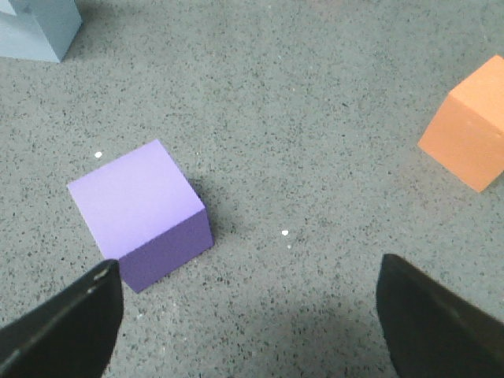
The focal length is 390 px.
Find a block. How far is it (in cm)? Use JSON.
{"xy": [146, 216], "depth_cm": 22.3}
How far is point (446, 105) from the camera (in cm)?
27.6
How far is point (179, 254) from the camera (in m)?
0.252
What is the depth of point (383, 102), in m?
0.344
